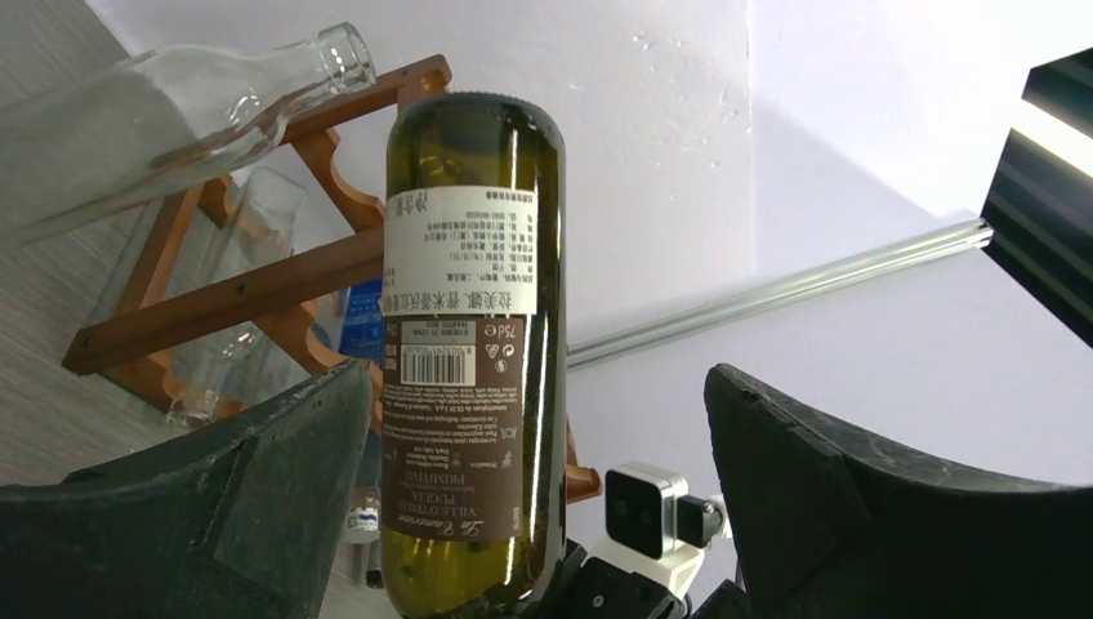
(1) Picture-wise, does getting the bottle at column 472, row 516 to the white label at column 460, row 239 require moving it down or up?
Solution: Up
(2) Is the white label under 10 centimetres wide?
Solution: Yes
